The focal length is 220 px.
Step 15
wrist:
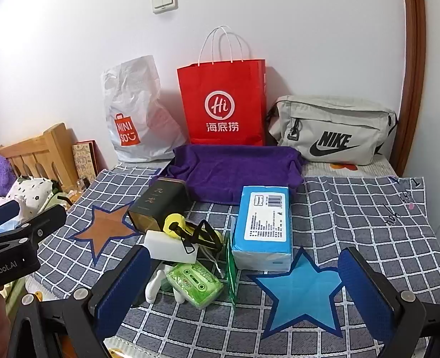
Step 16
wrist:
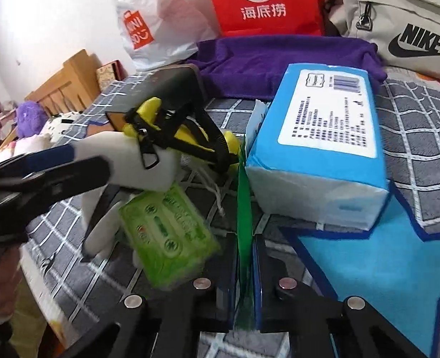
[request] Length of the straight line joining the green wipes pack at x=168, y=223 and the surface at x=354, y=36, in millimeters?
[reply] Around 437 mm
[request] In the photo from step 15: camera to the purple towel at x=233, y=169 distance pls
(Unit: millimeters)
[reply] Around 592 mm
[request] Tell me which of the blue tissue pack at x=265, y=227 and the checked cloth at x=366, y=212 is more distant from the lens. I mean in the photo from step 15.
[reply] The checked cloth
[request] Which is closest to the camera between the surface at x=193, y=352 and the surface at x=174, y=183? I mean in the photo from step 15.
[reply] The surface at x=193, y=352
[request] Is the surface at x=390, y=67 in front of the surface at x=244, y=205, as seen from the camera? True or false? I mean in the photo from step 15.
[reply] False
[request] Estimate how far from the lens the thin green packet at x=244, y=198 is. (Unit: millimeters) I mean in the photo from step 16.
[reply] Around 146 mm
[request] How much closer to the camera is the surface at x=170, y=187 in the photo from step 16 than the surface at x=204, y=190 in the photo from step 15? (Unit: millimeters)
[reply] 325 mm
